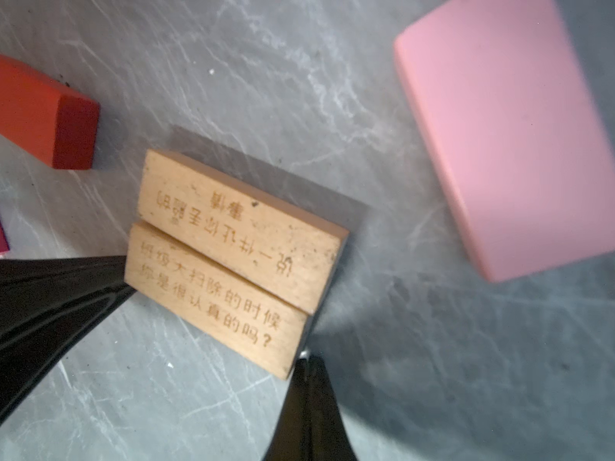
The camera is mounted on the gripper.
* **depth of the point at column 335, row 123:** 3.2 in
* **distance from the point at column 91, row 86 to the point at column 335, row 123:** 4.5 in
* **the point at column 70, row 127 camera distance:** 4.2 in
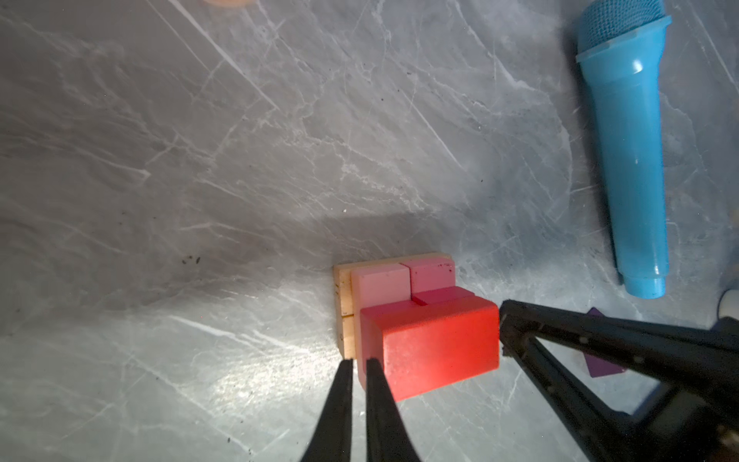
* **depth of the point at column 432, row 67:** 6.8 in
* **distance from the point at column 89, row 125 to the point at column 606, row 273:** 15.2 in
* **the point at column 295, row 208 camera distance:** 5.8 in
